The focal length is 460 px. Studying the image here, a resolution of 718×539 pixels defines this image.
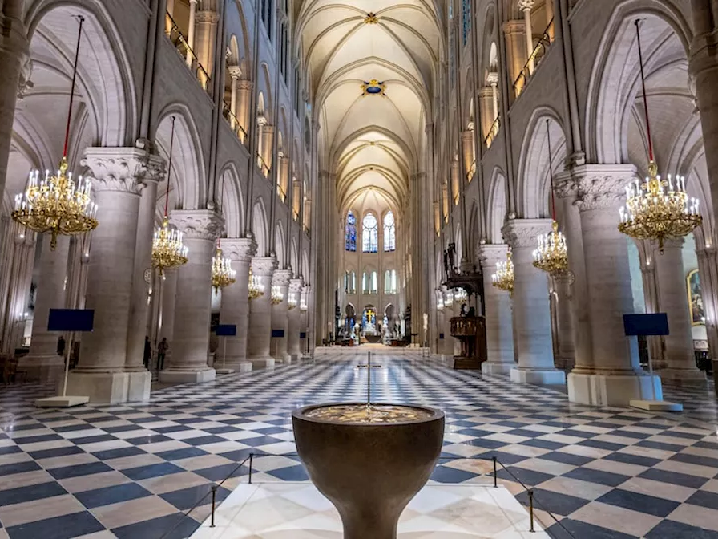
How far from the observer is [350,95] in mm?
35475

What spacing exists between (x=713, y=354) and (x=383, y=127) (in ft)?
95.4

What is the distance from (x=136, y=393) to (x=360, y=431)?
756cm

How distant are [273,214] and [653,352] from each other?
1528 centimetres

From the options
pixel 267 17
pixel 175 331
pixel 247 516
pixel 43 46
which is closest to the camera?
pixel 247 516

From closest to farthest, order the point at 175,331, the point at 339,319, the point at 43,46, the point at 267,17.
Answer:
the point at 43,46
the point at 175,331
the point at 267,17
the point at 339,319

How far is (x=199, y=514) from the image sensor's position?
2.88 metres

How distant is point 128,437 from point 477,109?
14646 mm

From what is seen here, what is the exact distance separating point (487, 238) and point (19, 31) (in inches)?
503

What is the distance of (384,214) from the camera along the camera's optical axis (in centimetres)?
5869

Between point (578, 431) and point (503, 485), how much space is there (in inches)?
108

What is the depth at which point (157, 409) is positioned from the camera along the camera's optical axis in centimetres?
731

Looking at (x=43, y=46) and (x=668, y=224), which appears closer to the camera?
(x=668, y=224)

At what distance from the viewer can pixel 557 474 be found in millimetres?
3843

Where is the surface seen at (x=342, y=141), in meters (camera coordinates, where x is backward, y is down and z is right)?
(-38.92, -10.76, -1.38)

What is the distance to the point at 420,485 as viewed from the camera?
6.92 ft

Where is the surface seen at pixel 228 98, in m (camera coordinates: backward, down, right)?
(-16.42, -6.06, -4.61)

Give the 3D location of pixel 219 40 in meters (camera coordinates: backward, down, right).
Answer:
(-12.48, -6.16, -3.76)

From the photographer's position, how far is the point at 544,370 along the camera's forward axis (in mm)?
11647

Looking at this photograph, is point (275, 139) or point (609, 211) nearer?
point (609, 211)

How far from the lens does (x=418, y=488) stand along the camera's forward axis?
2103mm

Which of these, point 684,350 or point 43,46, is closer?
point 43,46

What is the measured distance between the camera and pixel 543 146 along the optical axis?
1137 cm
